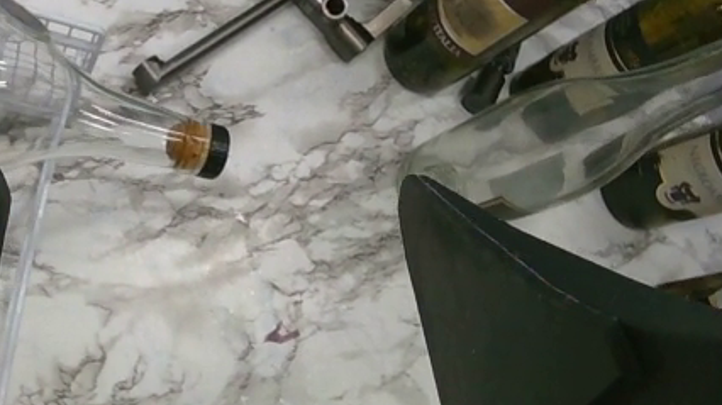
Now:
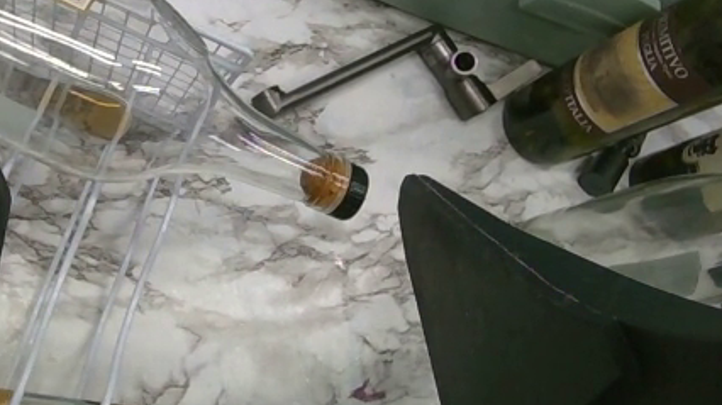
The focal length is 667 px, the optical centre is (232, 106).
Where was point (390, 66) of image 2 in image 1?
[268, 20]
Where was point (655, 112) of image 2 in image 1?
[510, 30]
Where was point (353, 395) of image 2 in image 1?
[268, 339]
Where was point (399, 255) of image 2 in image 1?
[298, 201]
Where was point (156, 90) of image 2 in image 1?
[3, 84]
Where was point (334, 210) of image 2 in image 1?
[201, 171]
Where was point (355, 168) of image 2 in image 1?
[214, 128]
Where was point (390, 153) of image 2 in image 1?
[278, 104]
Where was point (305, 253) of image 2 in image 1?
[205, 213]
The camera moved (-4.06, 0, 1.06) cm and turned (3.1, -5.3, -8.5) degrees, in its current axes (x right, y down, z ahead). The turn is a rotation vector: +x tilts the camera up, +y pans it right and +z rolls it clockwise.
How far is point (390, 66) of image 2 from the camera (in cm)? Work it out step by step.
Match in image 1: (268, 20)
Lens distortion: small
Corrected for the turn = (268, 20) rotated by (-3.1, 5.3, 8.5) degrees = (340, 67)
Shift in x = 340 − 390 = -50 px
Pixels from centre = 340 − 232 = 108 px
Depth = (focal length × move right − pixels from centre × move ahead) / shift = (667 × (-4.06) − 108 × 1.06) / (-50) = (-2708.02 − 114.48) / (-50) = -2822.5 / (-50) = 56.5 cm
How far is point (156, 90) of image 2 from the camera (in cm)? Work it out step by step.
Match in image 1: (3, 84)
Lens distortion: small
Corrected for the turn = (3, 84) rotated by (-3.1, 5.3, 8.5) degrees = (73, 92)
Shift in x = 73 − 156 = -83 px
Pixels from centre = 73 − 232 = -159 px
Depth = (focal length × move right − pixels from centre × move ahead) / shift = (667 × (-4.06) − (-159) × 1.06) / (-83) = (-2708.02 − (-168.54)) / (-83) = -2539.48 / (-83) = 30.6 cm
